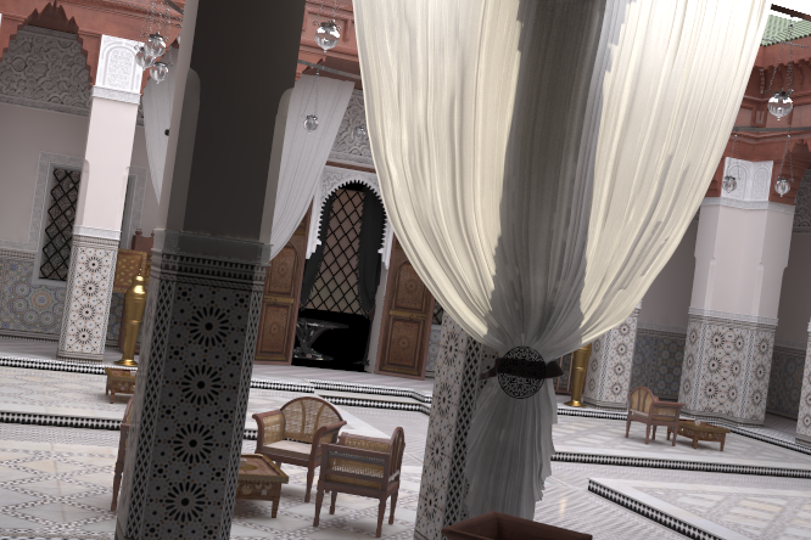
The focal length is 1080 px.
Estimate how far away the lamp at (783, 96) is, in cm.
357.2
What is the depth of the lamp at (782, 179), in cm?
571.2
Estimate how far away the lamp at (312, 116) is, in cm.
571.9
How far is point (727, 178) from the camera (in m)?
5.88
